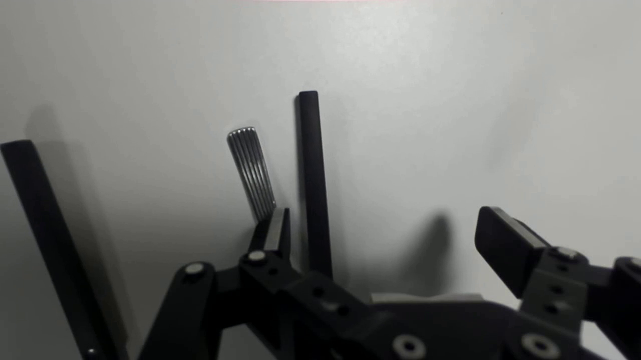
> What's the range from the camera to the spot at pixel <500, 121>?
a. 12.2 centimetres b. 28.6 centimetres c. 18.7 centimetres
c
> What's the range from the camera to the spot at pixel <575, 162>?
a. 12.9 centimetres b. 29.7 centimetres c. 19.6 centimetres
c
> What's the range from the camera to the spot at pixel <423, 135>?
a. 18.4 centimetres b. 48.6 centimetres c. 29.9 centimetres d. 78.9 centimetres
a
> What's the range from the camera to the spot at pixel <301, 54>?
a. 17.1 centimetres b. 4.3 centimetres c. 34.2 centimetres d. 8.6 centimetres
a
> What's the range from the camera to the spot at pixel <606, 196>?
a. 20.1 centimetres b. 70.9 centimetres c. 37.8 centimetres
a
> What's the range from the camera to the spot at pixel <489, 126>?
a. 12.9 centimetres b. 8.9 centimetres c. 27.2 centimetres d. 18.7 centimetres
d
